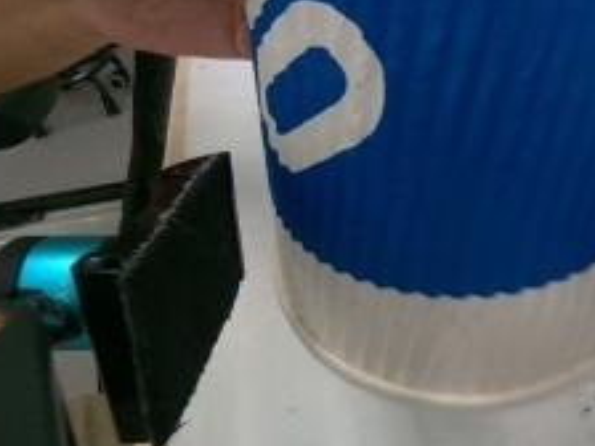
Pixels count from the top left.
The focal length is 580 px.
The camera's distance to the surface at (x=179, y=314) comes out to 85 mm.
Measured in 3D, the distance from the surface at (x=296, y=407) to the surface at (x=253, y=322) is 48 mm.
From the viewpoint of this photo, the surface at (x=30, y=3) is 255 mm away.
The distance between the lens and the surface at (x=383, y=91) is 87 mm.
